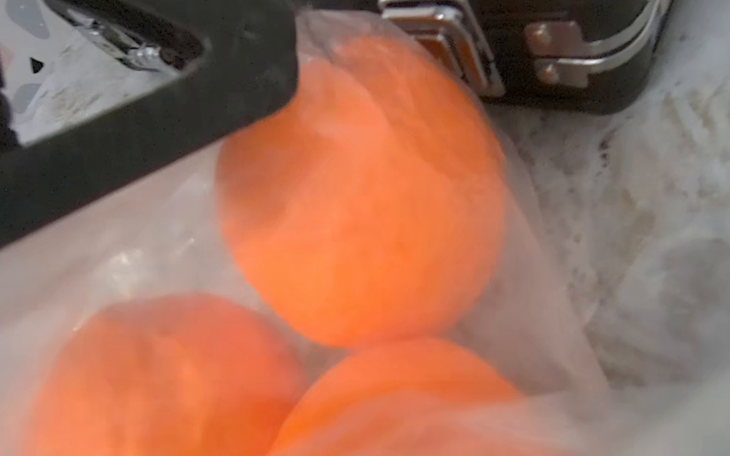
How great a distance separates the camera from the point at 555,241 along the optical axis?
0.484 feet

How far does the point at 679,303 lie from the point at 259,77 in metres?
0.116

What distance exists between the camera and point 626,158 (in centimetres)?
14.6

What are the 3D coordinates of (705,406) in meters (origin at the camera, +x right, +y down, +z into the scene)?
(0.084, 0.041, 0.109)

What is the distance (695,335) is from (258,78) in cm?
11.9

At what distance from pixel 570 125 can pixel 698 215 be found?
4.8 centimetres

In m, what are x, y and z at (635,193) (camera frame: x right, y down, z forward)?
(0.080, -0.009, 0.140)

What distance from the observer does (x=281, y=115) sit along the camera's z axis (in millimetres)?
110

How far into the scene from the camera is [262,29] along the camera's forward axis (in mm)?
92

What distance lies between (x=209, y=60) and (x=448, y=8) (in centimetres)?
7.4

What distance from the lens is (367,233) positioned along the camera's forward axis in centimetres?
11.1

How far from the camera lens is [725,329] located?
115mm

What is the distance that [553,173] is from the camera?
156 mm

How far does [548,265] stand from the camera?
144 millimetres

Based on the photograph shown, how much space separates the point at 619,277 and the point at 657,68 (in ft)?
0.208

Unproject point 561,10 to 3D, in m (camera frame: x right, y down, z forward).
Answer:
(0.048, -0.048, 0.122)

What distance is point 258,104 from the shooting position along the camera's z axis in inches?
3.61
